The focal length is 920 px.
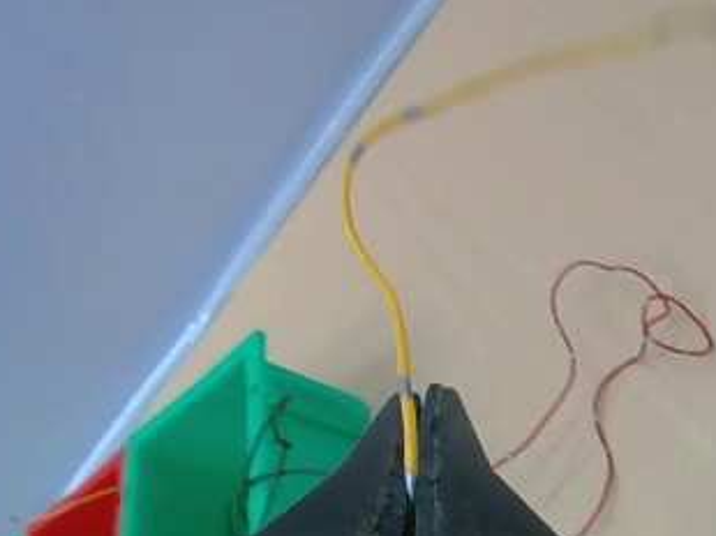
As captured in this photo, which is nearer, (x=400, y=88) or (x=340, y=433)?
(x=340, y=433)

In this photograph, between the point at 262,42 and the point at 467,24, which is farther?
the point at 262,42

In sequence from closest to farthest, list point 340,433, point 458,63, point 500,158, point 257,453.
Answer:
point 257,453 → point 340,433 → point 500,158 → point 458,63

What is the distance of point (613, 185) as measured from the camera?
41.4 cm

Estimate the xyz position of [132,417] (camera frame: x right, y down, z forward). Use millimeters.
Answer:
(-175, 117, 732)

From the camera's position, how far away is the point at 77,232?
65.3 centimetres

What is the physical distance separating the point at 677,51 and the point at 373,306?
0.711ft

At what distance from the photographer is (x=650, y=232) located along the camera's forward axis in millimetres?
385

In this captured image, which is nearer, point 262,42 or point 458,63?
point 458,63

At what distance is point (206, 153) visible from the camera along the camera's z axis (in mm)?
652

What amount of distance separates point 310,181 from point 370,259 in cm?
13.7

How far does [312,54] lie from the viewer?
63.7 centimetres

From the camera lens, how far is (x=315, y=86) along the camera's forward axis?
650 millimetres

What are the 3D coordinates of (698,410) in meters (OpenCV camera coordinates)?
(0.128, 0.053, 0.330)

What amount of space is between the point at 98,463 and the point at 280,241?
25.3 cm

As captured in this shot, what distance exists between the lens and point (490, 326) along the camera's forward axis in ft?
1.447

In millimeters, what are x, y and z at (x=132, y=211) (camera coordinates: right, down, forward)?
(-155, -39, 657)

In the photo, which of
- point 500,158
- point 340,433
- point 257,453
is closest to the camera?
point 257,453

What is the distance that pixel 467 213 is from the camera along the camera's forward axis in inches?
19.35

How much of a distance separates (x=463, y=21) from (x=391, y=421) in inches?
19.16

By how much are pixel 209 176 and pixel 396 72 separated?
152 millimetres

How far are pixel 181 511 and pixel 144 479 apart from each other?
2.6 cm

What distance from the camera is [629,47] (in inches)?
17.48
